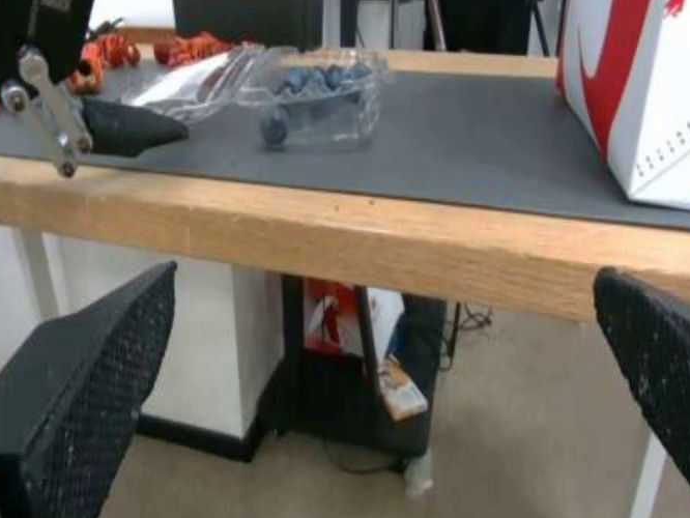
Estimate depth: point (120, 510). Use a full sentence.
Seen from the camera, point (120, 510) lies at a depth of 1.13 metres.
What's the as-the-crow-flies distance from point (120, 510) to point (308, 335)? Use a full sentence.
A straight line from point (120, 510) to point (308, 335) would be 0.53 metres long.
How far is point (438, 416) from where the picture was taken? Use a full sentence.
Point (438, 416) lies at roughly 1.37 metres from the camera.
What's the z-distance of point (562, 439) from the camera? Use a full sentence.
The scene depth at point (562, 439) is 1.31 metres.
dist point (37, 167) to point (438, 416)? Use a full sentence.
In the real scene, point (37, 167) and point (438, 416) are separated by 1.21 metres, point to point.
Give the depth of point (252, 316) relative to the camera. Use a full sentence.
The distance from the camera to point (252, 316) is 1.20 metres.
